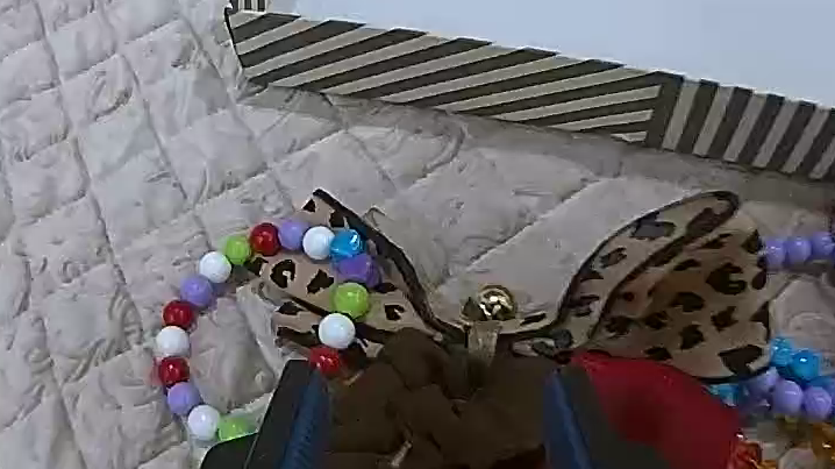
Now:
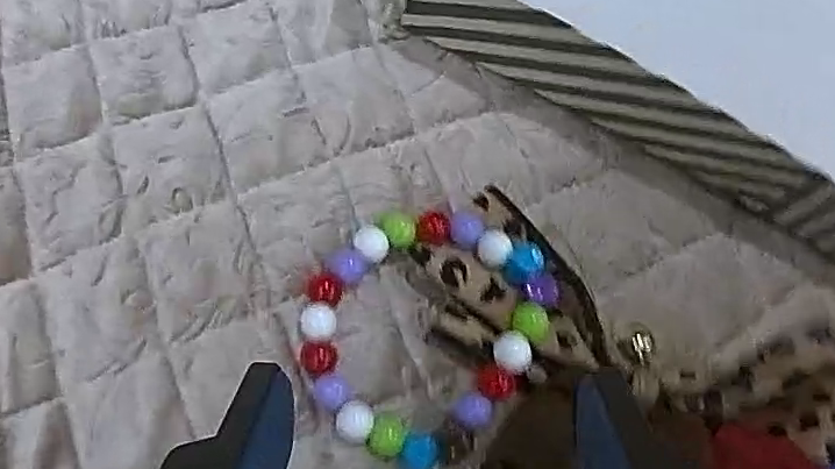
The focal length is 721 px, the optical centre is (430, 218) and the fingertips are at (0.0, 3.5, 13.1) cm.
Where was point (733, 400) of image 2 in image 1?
[581, 331]
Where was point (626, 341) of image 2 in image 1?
[476, 302]
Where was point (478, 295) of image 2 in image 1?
[305, 287]
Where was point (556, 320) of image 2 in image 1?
[385, 294]
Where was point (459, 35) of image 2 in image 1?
[295, 70]
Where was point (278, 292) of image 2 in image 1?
[148, 328]
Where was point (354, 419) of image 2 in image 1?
[200, 421]
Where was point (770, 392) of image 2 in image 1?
[617, 310]
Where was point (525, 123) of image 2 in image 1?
[374, 131]
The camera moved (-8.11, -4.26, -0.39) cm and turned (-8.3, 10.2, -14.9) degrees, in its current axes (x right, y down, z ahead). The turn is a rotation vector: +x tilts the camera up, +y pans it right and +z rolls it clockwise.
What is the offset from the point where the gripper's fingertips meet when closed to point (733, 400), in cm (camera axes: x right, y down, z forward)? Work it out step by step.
In image 1: (581, 331)
Lens distortion: too large to triangulate
Depth ≈ 17.7 cm
Right of the camera ≈ 8.1 cm
Down from the camera ≈ 4.9 cm
From the fingertips = (right, down, depth) - fingertips = (8.1, 4.9, 17.7) - (0.0, 3.5, 13.1) = (8.1, 1.4, 4.6) cm
Would closing now pinch that exact spot? no
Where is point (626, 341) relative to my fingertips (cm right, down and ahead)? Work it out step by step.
In image 1: (476, 302)
Lens distortion: small
Without the rotation = (476, 302) rotated by (8.3, -10.2, 14.9) degrees = (339, 191)
Shift in x = 339 - 626 = -287 px
Pixels from centre = 339 - 430 = -91 px
Depth = (focal length × move right - pixels from centre × move ahead) / shift = (721 × (-8.11) - (-91) × (-0.39)) / (-287) = (-5847.31 - 35.49) / (-287) = -5882.8 / (-287) = 20.5 cm
Right of the camera ≈ 5.8 cm
Down from the camera ≈ 3.6 cm
From the fingertips = (right, down, depth) - fingertips = (5.8, 3.6, 20.5) - (0.0, 3.5, 13.1) = (5.8, 0.1, 7.4) cm
Would closing now pinch that exact spot? no
